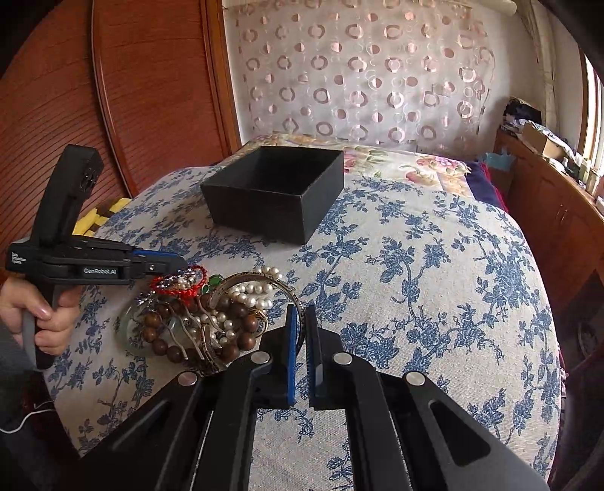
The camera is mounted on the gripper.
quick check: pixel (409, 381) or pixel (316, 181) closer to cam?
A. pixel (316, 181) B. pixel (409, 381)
B

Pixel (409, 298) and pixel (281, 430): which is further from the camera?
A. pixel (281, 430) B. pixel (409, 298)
B

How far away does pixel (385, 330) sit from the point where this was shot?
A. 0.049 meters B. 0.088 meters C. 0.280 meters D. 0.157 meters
D

